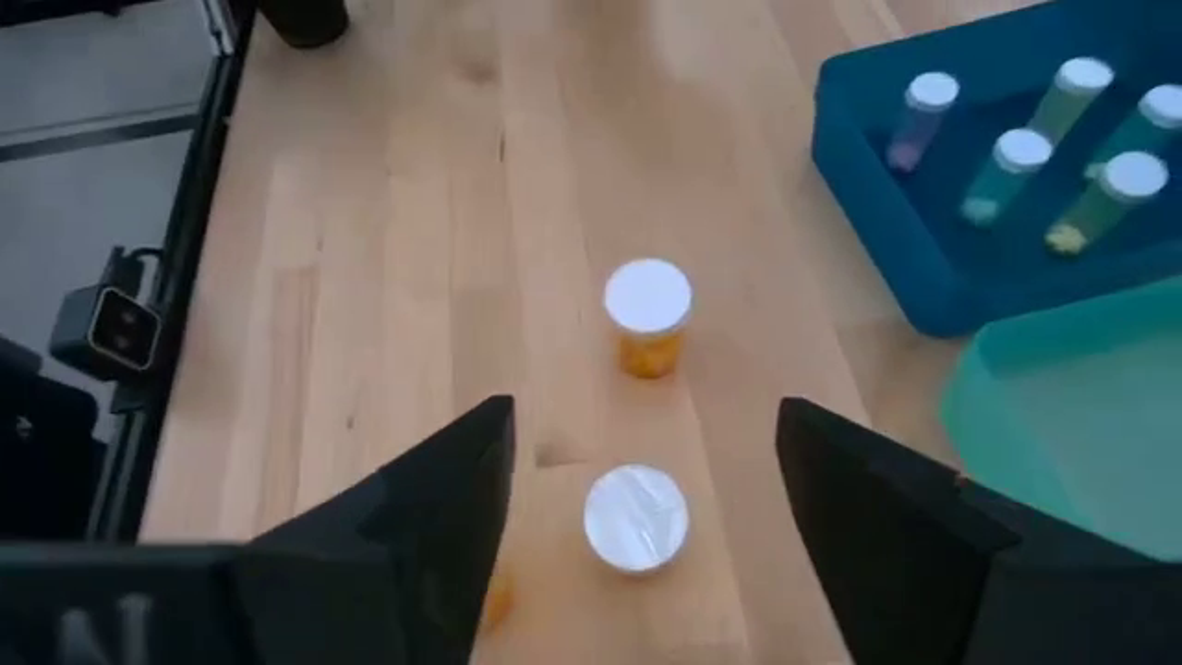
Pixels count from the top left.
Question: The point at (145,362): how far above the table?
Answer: approx. 16 mm

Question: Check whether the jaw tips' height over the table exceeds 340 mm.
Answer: no

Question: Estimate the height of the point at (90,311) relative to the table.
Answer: approx. 56 mm

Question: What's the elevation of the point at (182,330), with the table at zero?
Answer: approx. 0 mm

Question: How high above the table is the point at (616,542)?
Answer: approx. 66 mm

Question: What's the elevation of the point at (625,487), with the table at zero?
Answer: approx. 66 mm

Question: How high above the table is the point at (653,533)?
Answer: approx. 67 mm

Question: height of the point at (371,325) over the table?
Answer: approx. 0 mm

